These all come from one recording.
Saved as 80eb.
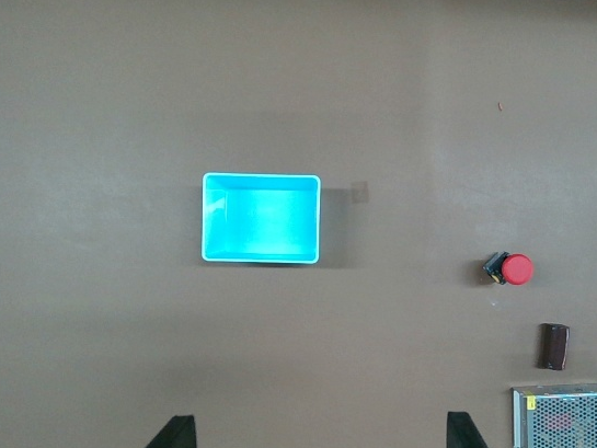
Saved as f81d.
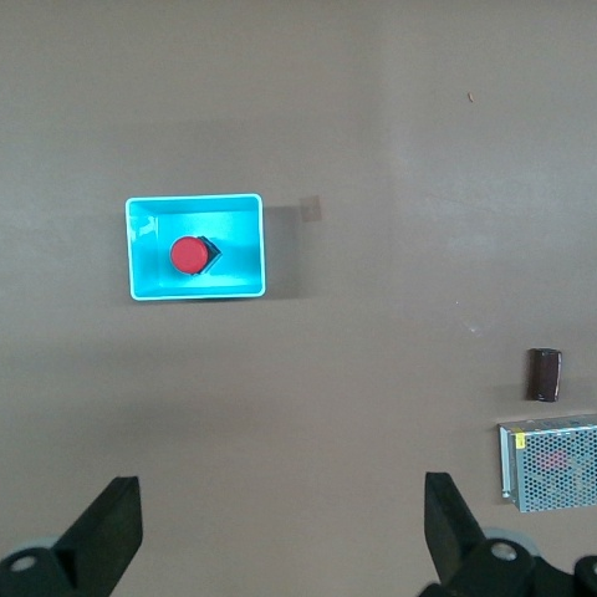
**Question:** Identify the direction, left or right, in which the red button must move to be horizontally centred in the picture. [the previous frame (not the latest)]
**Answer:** left

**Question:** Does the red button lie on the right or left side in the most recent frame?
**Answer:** left

